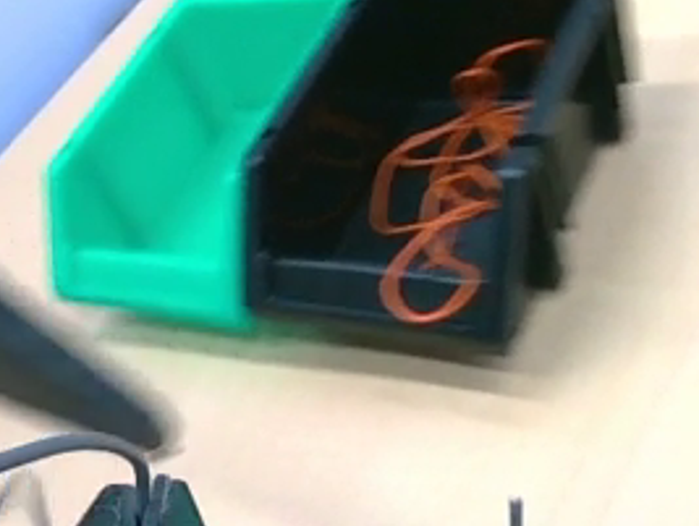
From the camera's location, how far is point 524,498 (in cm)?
37.2

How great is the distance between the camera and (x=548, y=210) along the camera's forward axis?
404mm

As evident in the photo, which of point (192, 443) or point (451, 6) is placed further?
point (451, 6)

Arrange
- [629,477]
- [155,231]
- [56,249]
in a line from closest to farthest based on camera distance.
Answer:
[629,477], [56,249], [155,231]

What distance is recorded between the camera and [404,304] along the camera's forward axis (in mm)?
406

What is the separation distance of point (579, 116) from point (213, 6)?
8.35 inches

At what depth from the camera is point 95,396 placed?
6.50 inches

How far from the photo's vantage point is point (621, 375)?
397 millimetres

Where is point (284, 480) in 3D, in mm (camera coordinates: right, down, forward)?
(-27, 89, 417)

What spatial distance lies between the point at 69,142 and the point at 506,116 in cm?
20.8

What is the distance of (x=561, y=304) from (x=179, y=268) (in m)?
0.164

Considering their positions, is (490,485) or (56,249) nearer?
(490,485)

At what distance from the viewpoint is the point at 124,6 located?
860 mm

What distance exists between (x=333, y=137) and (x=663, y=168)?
0.460 feet

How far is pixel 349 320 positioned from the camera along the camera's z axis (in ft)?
1.375

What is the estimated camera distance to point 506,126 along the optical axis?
0.500 m

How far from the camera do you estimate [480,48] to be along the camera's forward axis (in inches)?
20.17

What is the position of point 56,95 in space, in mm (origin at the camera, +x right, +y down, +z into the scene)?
(-215, -123, 753)

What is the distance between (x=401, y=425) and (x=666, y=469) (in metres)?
0.101

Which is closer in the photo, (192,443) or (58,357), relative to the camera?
(58,357)

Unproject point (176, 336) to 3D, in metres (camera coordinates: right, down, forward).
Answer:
(-0.086, 0.036, 0.507)

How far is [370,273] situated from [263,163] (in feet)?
0.215

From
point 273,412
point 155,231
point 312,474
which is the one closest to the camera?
point 312,474
